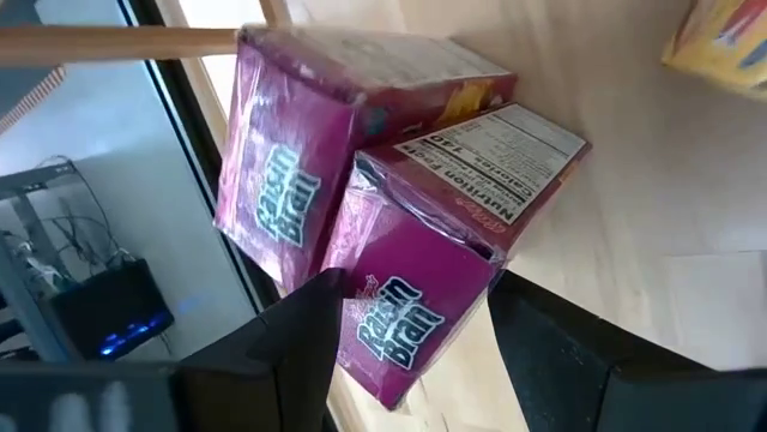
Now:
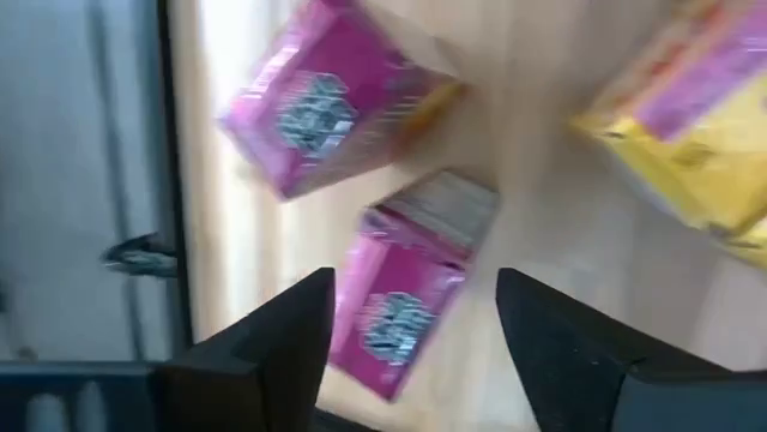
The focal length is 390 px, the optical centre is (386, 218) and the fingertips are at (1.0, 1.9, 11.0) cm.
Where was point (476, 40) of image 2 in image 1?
[499, 18]
